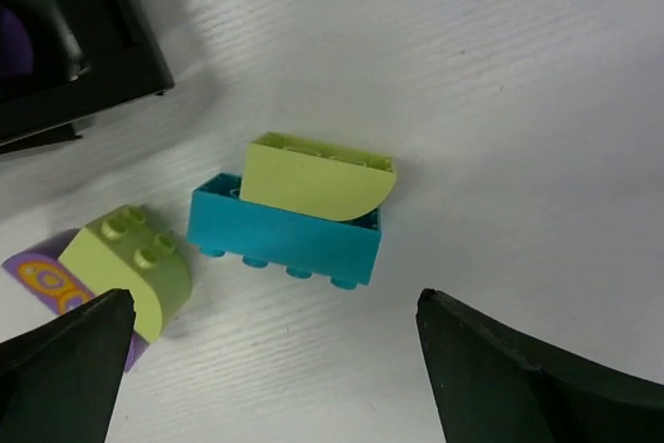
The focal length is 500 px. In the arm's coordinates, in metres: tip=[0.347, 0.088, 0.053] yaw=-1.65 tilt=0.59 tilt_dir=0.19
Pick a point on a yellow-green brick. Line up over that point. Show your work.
Yellow-green brick: pixel (117, 251)
Where the gripper would land: (284, 276)
Gap right in the image: about -0.061 m
Gap up in the image: about 0.005 m
Image right, in the arm's axes = (cos(yaw), sin(yaw)) = (cos(-1.65), sin(-1.65)) = (-0.079, -0.997)
Image up, in the arm's axes = (-sin(yaw), cos(yaw)) = (0.997, -0.079)
Move = gap right * image right + gap up * image up = -0.061 * (-0.079, -0.997) + 0.005 * (0.997, -0.079) = (0.010, 0.060) m
New position = tip + move = (0.347, 0.088) + (0.010, 0.060) = (0.357, 0.148) m
Length of the move = sqrt(0.010^2 + 0.060^2) = 0.061 m
Already lined up (within 0.02 m)? 0.061 >= 0.02, so no
